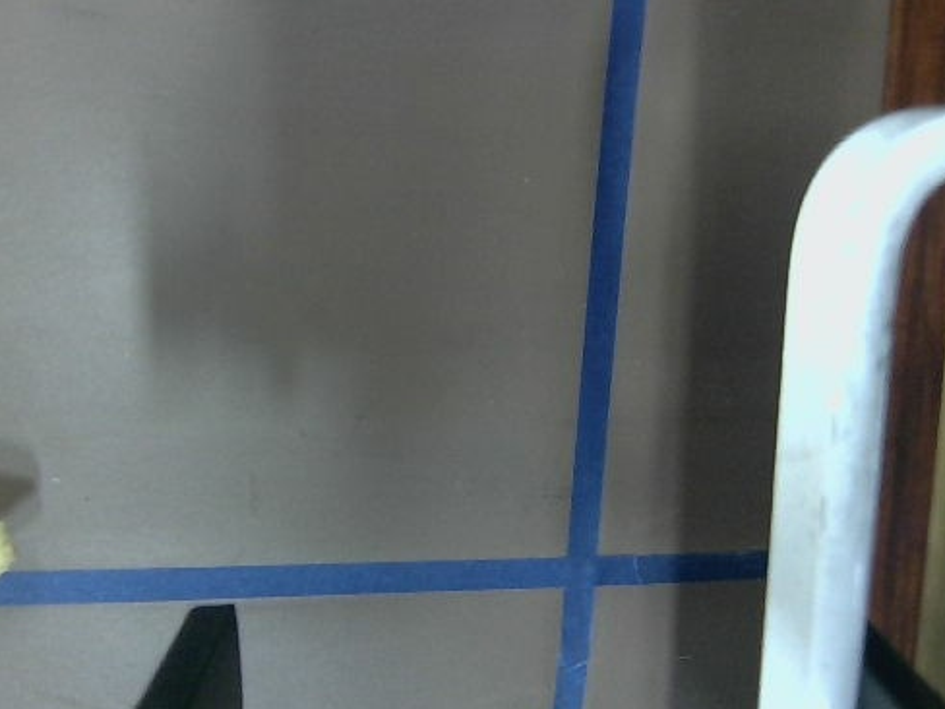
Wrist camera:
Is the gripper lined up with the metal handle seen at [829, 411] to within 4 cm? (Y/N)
N.
